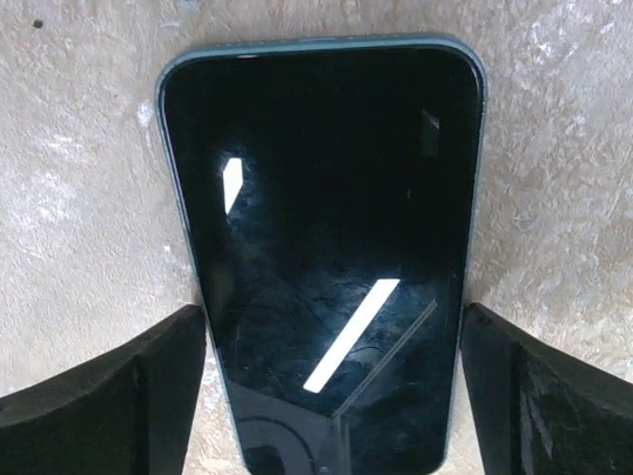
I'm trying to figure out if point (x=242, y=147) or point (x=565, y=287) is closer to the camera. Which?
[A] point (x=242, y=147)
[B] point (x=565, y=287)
[A]
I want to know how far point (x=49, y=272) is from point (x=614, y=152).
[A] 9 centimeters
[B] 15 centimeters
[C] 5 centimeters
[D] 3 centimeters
[B]
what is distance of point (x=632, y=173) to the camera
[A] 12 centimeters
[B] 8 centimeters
[A]
